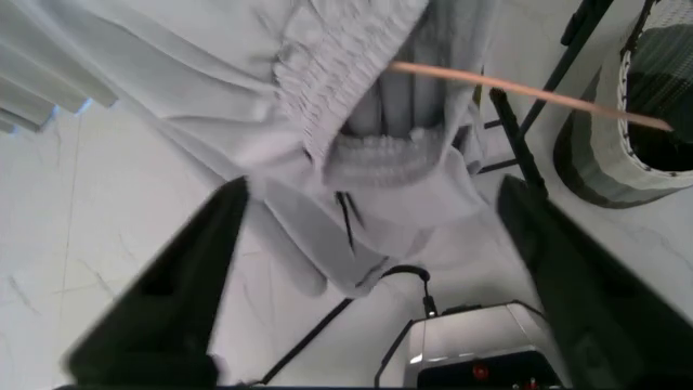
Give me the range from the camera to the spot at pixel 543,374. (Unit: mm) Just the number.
729

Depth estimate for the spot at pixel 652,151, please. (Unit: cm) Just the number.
103.3

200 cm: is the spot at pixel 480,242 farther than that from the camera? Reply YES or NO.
NO.

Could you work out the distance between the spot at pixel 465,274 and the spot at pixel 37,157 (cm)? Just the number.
184.5

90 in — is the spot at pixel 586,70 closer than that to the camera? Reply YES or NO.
YES.

